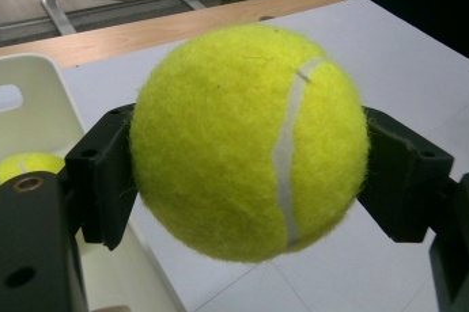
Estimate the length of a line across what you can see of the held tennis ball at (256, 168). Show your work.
Physical size ≈ 5.1 cm
Edge pixels: (215, 32), (282, 252)
Size in the image = √((282 − 215)² + (252 − 32)²) = 230 px
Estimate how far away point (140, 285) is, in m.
0.182
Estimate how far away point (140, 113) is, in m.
0.067
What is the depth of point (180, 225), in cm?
6.7
